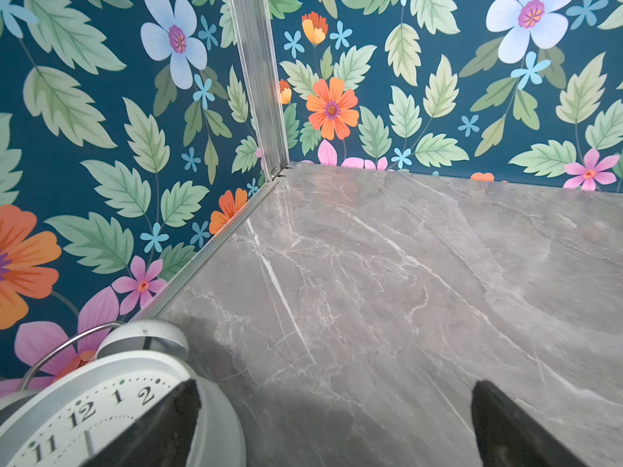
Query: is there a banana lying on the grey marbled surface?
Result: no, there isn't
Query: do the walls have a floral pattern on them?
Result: yes, they do
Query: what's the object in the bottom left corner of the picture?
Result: an alarm clock
Query: So how far away from us is the alarm clock at (x=82, y=417) in this picture? No need to be exact.
Result: That's 0.13 metres.
